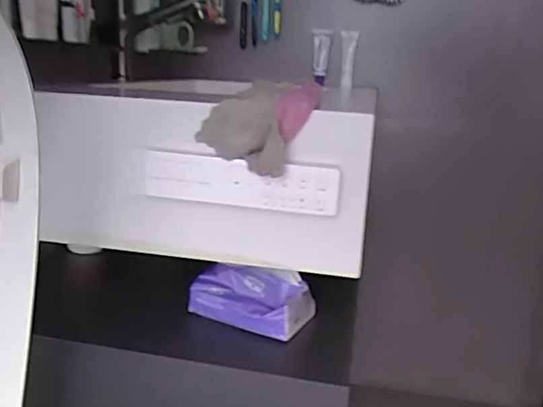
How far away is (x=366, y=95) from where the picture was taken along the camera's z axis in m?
1.334

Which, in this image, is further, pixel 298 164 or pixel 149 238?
pixel 149 238

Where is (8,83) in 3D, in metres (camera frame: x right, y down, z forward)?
(-0.194, -0.088, 0.392)

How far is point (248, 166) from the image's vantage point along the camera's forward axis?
21.69 inches

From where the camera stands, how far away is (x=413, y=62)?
1.299m

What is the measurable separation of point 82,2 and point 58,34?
0.065 m

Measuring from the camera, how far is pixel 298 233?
56.8 cm

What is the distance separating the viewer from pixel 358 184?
55.1 cm

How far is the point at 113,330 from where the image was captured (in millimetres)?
766

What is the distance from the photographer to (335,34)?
4.518 feet

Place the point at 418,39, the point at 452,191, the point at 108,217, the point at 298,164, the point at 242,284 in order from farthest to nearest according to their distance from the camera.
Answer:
the point at 452,191, the point at 418,39, the point at 242,284, the point at 108,217, the point at 298,164

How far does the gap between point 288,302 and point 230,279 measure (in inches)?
3.64

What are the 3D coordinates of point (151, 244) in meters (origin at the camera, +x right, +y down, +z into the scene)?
(-0.140, 0.047, 0.618)

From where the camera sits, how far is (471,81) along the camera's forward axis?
4.538 feet

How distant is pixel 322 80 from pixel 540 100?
63.9 cm

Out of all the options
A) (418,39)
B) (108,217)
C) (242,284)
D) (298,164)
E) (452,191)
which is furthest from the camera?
(452,191)

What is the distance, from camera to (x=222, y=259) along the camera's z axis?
2.012ft

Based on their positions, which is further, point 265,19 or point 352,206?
point 265,19

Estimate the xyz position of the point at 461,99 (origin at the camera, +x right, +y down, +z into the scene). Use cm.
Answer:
(49.7, -27.2, 138.8)

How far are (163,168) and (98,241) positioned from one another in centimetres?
13.7

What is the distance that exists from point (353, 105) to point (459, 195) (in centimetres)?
45.4

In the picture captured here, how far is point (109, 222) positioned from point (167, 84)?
58.8cm

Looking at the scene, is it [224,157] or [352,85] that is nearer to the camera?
[224,157]
